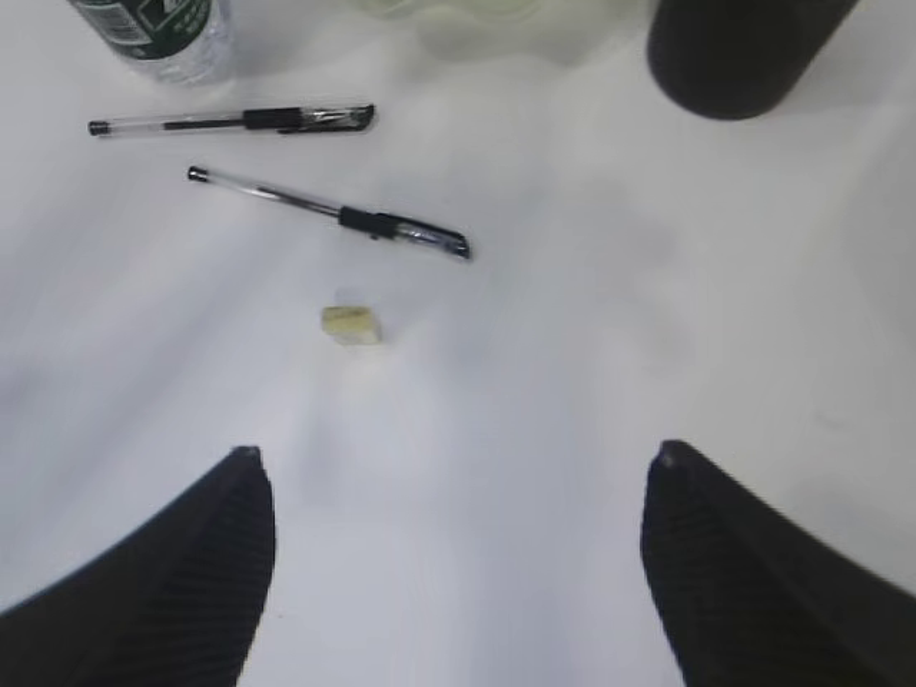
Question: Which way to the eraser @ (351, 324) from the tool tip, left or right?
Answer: Looks like left.

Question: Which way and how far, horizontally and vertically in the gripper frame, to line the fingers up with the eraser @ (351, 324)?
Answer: The gripper should go 4.3 cm left and 6.2 cm down.

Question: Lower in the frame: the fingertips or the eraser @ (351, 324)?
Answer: In the frame, the fingertips appear lower than the eraser @ (351, 324).

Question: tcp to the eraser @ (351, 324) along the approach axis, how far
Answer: Looks like 19.0 cm.

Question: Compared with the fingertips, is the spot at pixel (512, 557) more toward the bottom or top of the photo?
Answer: The spot at pixel (512, 557) is closer to the bottom edge than the fingertips.

